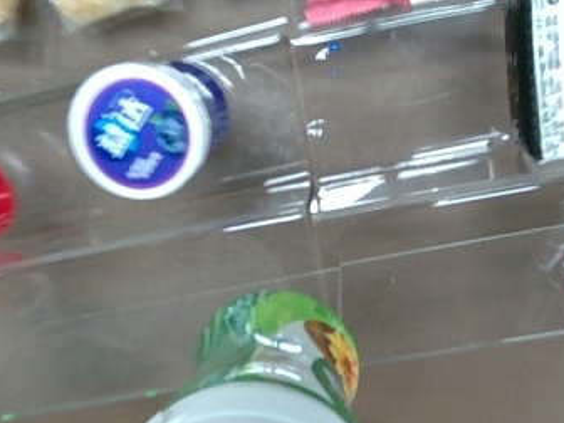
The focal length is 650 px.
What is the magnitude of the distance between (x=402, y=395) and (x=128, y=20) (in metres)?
0.317

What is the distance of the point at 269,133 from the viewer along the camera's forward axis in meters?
0.428

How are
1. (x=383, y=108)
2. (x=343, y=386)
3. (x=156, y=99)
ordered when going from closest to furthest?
1. (x=343, y=386)
2. (x=156, y=99)
3. (x=383, y=108)

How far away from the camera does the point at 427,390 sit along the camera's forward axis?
461 mm

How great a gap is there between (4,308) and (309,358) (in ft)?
0.718

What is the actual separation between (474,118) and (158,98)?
23.0 centimetres

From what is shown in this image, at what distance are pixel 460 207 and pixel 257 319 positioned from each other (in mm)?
255

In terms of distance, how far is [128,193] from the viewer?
27.5 centimetres

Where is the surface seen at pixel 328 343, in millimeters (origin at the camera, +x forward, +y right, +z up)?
(180, 13, -37)

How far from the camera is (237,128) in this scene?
1.409ft

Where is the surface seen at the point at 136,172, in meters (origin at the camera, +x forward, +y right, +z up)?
(0.271, -0.060, 0.016)

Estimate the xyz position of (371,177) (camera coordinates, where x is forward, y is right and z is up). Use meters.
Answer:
(0.428, 0.059, 0.022)

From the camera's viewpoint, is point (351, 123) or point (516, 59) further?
point (351, 123)

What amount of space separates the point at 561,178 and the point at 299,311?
159 millimetres

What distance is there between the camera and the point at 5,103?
442mm

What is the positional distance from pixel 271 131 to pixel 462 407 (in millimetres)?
242

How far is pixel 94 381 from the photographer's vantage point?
327 mm

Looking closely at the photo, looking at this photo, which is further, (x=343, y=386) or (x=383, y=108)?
(x=383, y=108)

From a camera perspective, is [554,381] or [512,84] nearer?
[512,84]

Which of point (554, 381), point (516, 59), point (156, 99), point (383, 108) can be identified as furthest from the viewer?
point (554, 381)

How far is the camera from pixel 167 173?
10.64 inches

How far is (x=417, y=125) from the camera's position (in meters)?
0.419

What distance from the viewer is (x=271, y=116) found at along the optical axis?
425 millimetres
